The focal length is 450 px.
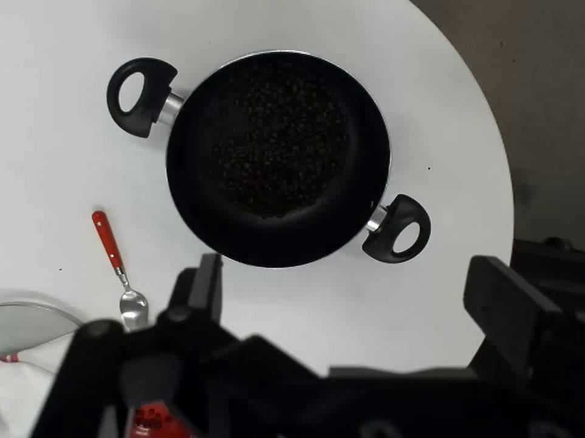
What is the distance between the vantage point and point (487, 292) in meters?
0.152

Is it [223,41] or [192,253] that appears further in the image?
[192,253]

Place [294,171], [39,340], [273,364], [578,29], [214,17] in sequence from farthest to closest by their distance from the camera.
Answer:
[578,29], [39,340], [294,171], [214,17], [273,364]

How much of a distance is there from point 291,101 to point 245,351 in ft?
1.592

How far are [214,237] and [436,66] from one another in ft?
1.109

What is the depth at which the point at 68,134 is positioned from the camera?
0.548 metres

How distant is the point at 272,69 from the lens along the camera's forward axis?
52.3cm

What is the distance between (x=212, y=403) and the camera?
9.7cm

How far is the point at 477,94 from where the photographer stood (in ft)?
1.877

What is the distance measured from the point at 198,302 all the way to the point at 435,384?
0.062 m

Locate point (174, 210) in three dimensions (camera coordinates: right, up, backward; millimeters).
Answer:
(-161, 12, -599)

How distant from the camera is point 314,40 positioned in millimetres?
533

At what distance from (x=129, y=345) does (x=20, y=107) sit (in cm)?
54.6

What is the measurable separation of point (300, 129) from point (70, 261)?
0.372 meters

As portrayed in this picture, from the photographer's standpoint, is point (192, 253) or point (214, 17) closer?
point (214, 17)

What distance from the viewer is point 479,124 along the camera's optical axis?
1.929 ft

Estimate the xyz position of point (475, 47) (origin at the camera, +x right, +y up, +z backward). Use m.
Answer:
(0.492, 0.466, -1.254)

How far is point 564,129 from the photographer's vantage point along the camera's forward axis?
1351 mm

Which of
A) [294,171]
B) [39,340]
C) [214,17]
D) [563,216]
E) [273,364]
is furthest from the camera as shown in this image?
[563,216]

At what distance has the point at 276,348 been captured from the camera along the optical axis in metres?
0.096

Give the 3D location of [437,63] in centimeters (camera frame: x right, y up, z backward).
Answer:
(17.3, 18.8, -55.5)

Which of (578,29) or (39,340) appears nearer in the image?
(39,340)

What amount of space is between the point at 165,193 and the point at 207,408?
0.515m
